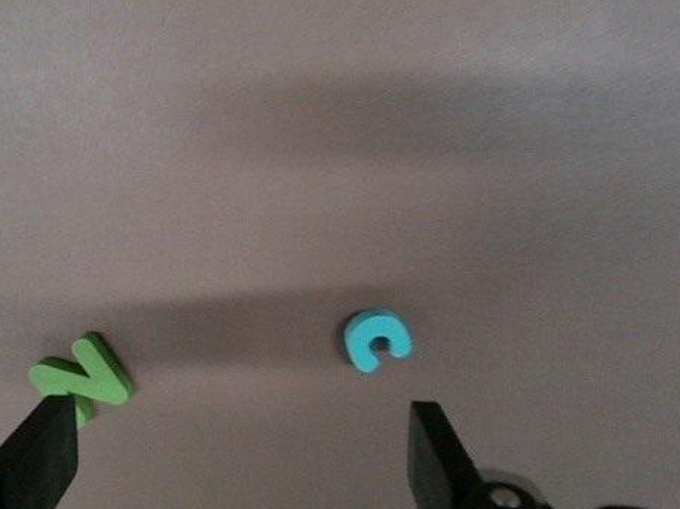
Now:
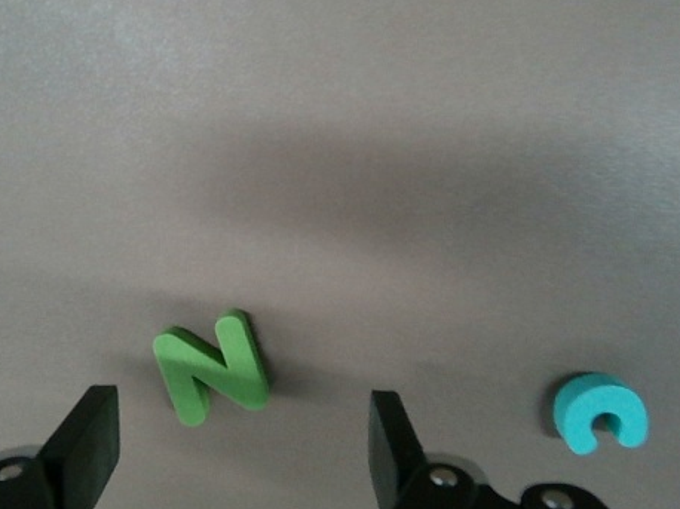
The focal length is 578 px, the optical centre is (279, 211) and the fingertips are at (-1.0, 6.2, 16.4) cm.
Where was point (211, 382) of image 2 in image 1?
[81, 391]
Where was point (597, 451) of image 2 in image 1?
[379, 366]
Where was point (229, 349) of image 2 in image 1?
[87, 363]
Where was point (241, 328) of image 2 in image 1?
[92, 346]
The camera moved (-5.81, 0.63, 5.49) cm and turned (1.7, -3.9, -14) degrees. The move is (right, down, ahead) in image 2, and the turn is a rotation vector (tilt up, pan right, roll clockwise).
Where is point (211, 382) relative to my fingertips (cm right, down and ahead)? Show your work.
Match in image 1: (81, 391)
Lens distortion: small
With the camera's turn undone = (81, 391) rotated by (-1.7, 3.9, 14) degrees = (83, 357)
Parallax in x = 83 - 211 = -128 px
Pixels from centre = 83 - 279 = -196 px
Depth = (focal length × move right - pixels from centre × move ahead) / parallax = (578 × (-5.81) - (-196) × 5.49) / (-128) = (-3358.18 - (-1076.04)) / (-128) = -2282.14 / (-128) = 17.8 cm
Right of the camera = (x - centre x) × depth / focal length = (211 - 279) × 17.8 / 578 = -2.1 cm
Down from the camera = (y - centre y) × depth / focal length = (382 - 211) × 17.8 / 578 = 5.3 cm
Offset = (right, down, depth) - fingertips = (-2.1, 5.3, 17.8) - (-1.0, 6.2, 16.4) = (-1.1, -0.9, 1.4) cm
Would the fingertips close on that exact spot? maybe
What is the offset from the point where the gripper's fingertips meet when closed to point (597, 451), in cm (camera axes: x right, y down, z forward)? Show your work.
Match in image 1: (379, 366)
Lens distortion: small
With the camera's turn undone = (379, 366) rotated by (-1.7, 3.9, 14) degrees = (377, 411)
Parallax in x = 377 - 597 = -220 px
Pixels from centre = 377 - 279 = 98 px
Depth = (focal length × move right - pixels from centre × move ahead) / parallax = (578 × (-5.81) - 98 × 5.49) / (-220) = (-3358.18 - 538.02) / (-220) = -3896.2 / (-220) = 17.7 cm
Right of the camera ≈ 9.9 cm
Down from the camera ≈ 7.5 cm
Offset = (right, down, depth) - fingertips = (9.9, 7.5, 17.7) - (-1.0, 6.2, 16.4) = (10.9, 1.3, 1.3) cm
Would the fingertips close on that exact spot? no
